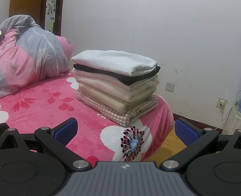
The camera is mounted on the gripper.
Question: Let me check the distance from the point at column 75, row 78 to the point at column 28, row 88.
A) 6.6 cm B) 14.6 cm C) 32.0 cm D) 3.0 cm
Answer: C

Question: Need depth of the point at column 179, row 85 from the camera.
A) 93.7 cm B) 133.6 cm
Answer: B

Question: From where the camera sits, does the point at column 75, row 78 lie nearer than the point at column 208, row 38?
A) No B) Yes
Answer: B

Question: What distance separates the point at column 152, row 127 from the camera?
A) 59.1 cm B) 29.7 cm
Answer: A

